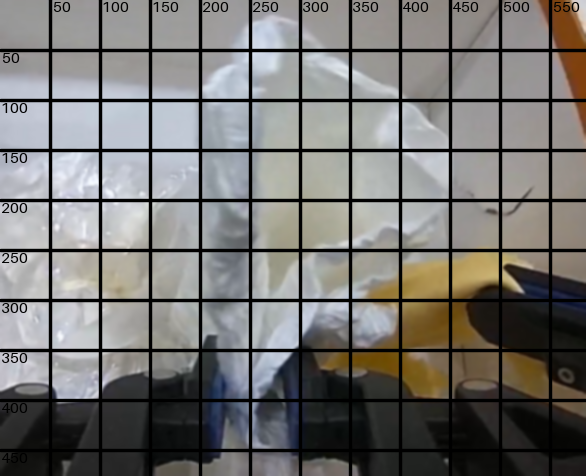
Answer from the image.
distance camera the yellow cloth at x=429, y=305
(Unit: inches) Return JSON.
{"answer_in": 6.4}
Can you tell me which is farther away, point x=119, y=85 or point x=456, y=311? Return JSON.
{"answer": "point x=119, y=85"}
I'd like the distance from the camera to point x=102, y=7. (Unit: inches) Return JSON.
{"answer_in": 8.9}
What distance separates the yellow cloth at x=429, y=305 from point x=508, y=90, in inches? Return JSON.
{"answer_in": 4.6}
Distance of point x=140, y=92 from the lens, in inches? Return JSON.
{"answer_in": 9.9}
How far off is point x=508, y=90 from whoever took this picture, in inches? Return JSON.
{"answer_in": 9.1}
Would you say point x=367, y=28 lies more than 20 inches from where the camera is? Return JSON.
{"answer": false}
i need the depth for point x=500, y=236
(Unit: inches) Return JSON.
{"answer_in": 9.1}
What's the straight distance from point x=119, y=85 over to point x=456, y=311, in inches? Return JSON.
{"answer_in": 6.9}
